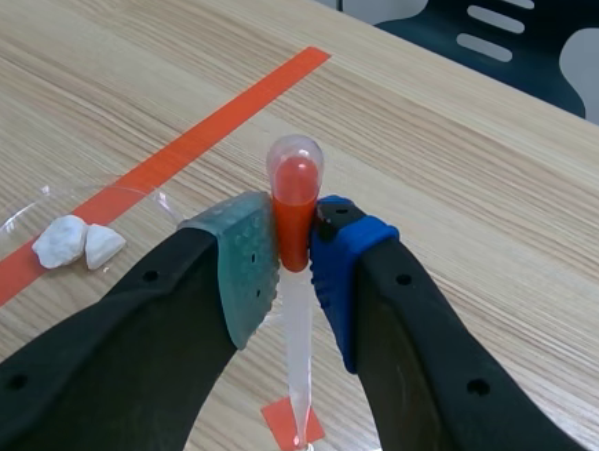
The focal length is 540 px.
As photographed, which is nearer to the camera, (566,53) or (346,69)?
(346,69)

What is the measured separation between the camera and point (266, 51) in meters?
0.39

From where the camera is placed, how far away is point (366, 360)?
94 millimetres

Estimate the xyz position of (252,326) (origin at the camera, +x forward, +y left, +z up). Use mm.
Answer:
(114, 10, -21)

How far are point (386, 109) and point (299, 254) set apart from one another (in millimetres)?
262

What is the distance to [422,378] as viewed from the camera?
6.7 cm

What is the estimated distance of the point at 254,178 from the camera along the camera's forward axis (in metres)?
0.31

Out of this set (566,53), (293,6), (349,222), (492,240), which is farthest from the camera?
(566,53)

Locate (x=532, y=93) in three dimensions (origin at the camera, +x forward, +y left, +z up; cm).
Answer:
(90.8, -40.9, 23.3)

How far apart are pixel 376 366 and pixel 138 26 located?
1.226ft

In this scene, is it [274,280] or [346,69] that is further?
[346,69]

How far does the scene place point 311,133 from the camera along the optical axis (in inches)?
13.33

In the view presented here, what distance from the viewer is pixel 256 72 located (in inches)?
14.74

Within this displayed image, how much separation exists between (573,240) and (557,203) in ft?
0.10

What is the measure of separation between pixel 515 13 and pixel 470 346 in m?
0.99

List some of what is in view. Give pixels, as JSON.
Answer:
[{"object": "clear pipette", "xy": [296, 338]}]

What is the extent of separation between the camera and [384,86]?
0.38 meters

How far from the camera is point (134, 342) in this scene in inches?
3.05
